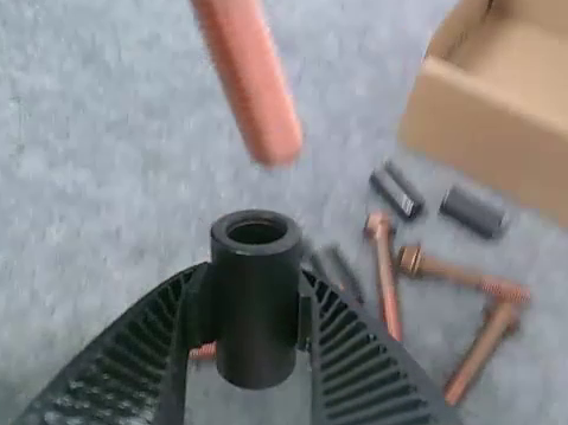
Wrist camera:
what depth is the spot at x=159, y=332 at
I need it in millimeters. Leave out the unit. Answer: 104
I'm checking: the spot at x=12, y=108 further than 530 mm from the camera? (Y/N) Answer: N
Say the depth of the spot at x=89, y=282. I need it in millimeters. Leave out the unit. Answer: 290
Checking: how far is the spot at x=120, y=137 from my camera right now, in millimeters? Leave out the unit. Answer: 345
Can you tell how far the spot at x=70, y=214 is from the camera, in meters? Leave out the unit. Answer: 0.311
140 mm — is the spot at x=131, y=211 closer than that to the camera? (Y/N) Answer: N
